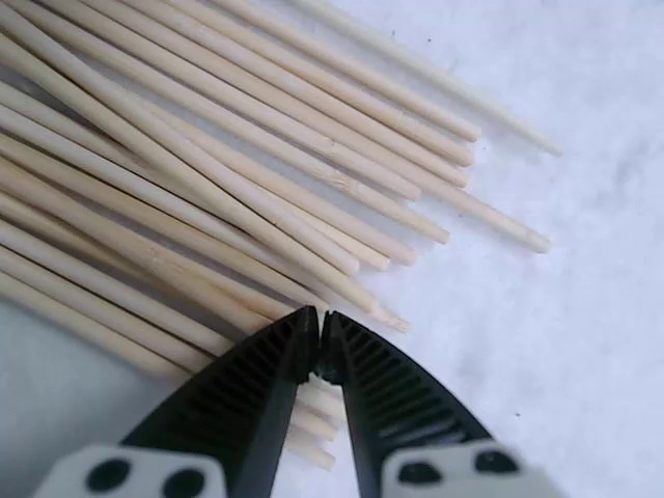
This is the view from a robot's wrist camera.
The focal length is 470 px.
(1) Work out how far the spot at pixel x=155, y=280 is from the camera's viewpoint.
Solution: The spot at pixel x=155, y=280 has a depth from the camera of 135 millimeters.
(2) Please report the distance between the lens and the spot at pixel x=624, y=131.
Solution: The spot at pixel x=624, y=131 lies at roughly 165 millimeters from the camera.
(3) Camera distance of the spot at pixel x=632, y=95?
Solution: Measured from the camera, the spot at pixel x=632, y=95 is 167 millimeters away.
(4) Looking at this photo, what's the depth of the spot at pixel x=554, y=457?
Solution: The z-distance from the camera to the spot at pixel x=554, y=457 is 151 millimeters.
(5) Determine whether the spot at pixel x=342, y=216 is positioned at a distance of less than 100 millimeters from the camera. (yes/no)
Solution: no
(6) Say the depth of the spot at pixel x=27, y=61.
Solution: Along the camera's viewing axis, the spot at pixel x=27, y=61 is 135 millimeters out.
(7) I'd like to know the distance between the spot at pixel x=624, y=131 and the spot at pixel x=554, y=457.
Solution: From the spot at pixel x=624, y=131 to the spot at pixel x=554, y=457 it is 113 millimeters.
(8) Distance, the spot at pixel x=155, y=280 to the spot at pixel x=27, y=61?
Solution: The straight-line distance between the spot at pixel x=155, y=280 and the spot at pixel x=27, y=61 is 72 millimeters.
